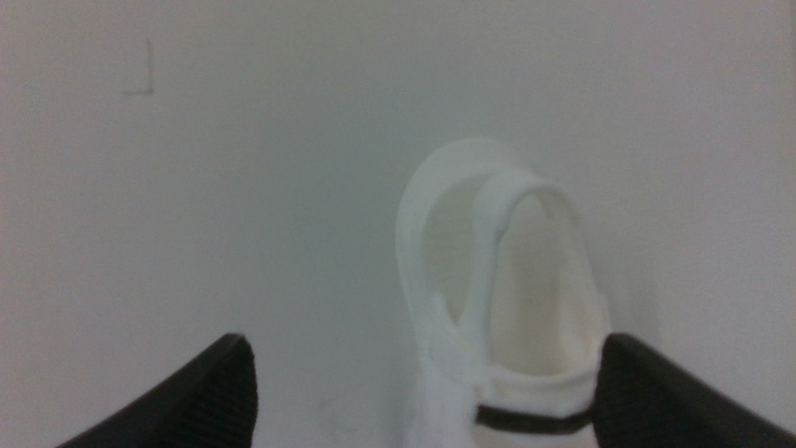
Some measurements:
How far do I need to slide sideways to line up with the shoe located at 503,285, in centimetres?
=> Close to 2.7 cm to the right.
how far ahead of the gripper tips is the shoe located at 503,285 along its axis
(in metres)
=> Roughly 0.064 m ahead of the tips.
